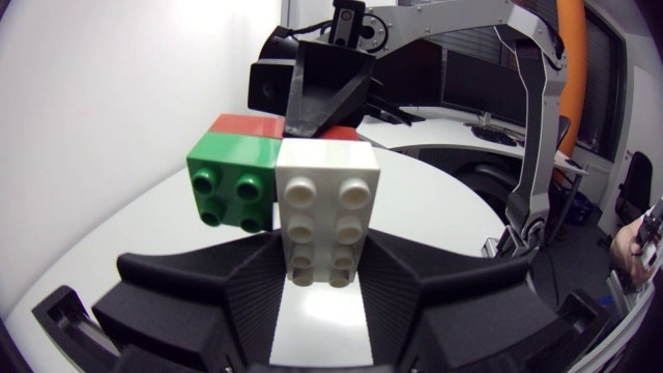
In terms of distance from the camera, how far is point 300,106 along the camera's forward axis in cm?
10.8

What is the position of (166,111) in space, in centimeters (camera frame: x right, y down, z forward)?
(-47.7, -17.7, 60.2)

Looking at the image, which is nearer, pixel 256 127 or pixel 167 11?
pixel 256 127

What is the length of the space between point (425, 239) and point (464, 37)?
7.458 feet

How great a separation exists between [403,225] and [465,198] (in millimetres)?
257

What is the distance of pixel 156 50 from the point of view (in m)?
0.498

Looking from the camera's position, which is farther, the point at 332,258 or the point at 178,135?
the point at 178,135

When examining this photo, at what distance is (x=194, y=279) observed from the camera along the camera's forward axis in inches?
1.51

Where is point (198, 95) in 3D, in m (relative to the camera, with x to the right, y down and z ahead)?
(-0.430, -0.256, 0.724)

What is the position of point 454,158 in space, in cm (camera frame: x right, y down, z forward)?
(85.4, -6.7, 133.2)

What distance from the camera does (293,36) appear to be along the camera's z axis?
0.217m

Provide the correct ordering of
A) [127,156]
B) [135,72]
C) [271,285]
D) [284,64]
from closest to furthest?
[271,285]
[284,64]
[135,72]
[127,156]

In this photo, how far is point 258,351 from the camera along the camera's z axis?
0.192ft

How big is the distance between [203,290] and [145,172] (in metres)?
0.725

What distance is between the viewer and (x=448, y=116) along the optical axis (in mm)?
1601

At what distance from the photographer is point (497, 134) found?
3.868ft

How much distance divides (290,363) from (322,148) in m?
0.294

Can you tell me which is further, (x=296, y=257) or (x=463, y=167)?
(x=463, y=167)

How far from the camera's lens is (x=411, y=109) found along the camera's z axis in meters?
1.665

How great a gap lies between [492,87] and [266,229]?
1798mm

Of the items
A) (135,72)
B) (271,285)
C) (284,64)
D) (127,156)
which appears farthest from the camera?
(127,156)

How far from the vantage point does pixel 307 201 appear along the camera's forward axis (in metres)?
0.074

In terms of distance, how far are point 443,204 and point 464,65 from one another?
122.9 cm
